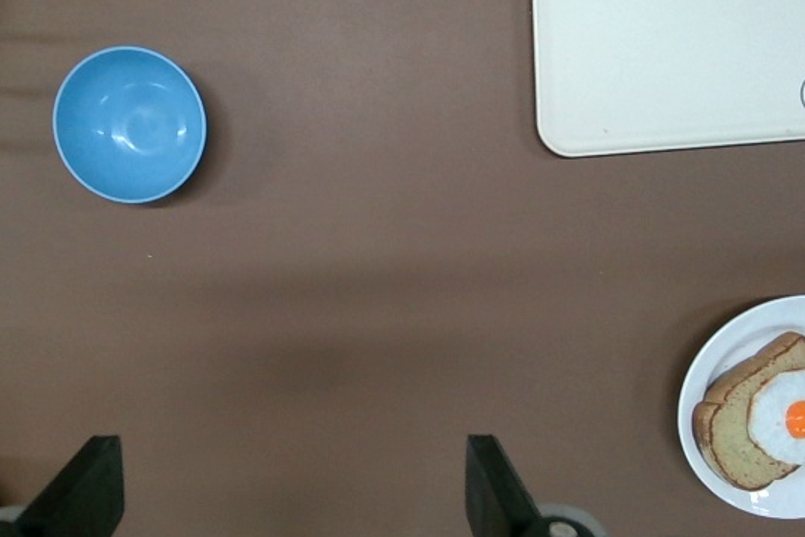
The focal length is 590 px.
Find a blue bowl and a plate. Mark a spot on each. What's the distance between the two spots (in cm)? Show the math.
Blue bowl: at (128, 112), depth ≈ 54.4 cm
Plate: at (784, 500), depth ≈ 55.7 cm
Difference in the image plane ≈ 72.7 cm
Depth difference = 55.7 − 54.4 = 1.3 cm
Distance = √(difference in the image plane² + depth difference²) = √(72.7² + 1.3²) = 72.7 cm
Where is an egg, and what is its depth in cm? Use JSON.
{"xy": [781, 402], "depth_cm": 53.8}
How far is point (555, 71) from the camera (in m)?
0.539
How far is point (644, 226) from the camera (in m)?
0.555
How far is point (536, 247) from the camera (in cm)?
56.0
